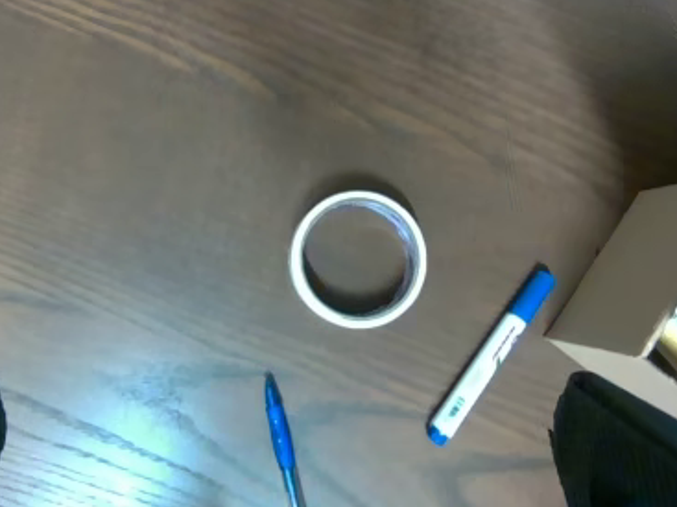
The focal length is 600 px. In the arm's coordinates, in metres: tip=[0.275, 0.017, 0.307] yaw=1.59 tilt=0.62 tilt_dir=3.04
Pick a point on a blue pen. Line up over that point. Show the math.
Blue pen: pixel (476, 377)
Going straight down, the gripper lands at: (232, 312)
Gap right in the image ~ 0.165 m
Gap up in the image ~ -0.042 m
Image right, in the arm's axes = (cos(yaw), sin(yaw)) = (cos(1.59), sin(1.59)) = (-0.019, 1.000)
Image up, in the arm's axes = (-sin(yaw), cos(yaw)) = (-1.000, -0.019)
Move = gap right * image right + gap up * image up = 0.165 * (-0.019, 1.000) + (-0.042) * (-1.000, -0.019) = (0.039, 0.166) m
New position = tip + move = (0.275, 0.017) + (0.039, 0.166) = (0.314, 0.183) m
Distance to move = sqrt(0.039**2 + 0.166**2) = 0.171 m
Lined up before the move (within 0.02 m)? 0.171 >= 0.02, so no
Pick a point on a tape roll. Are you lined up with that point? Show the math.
Tape roll: pixel (349, 200)
Going straight down, the gripper lands at: (232, 312)
Gap right in the image ~ 0.080 m
Gap up in the image ~ 0.077 m
Image right, in the arm's axes = (cos(yaw), sin(yaw)) = (cos(1.59), sin(1.59)) = (-0.019, 1.000)
Image up, in the arm's axes = (-sin(yaw), cos(yaw)) = (-1.000, -0.019)
Move = gap right * image right + gap up * image up = 0.080 * (-0.019, 1.000) + 0.077 * (-1.000, -0.019) = (-0.079, 0.079) m
New position = tip + move = (0.275, 0.017) + (-0.079, 0.079) = (0.196, 0.096) m
Distance to move = sqrt((-0.079)**2 + 0.079**2) = 0.112 m
Lined up (within 0.02 m)? 0.112 >= 0.02, so no
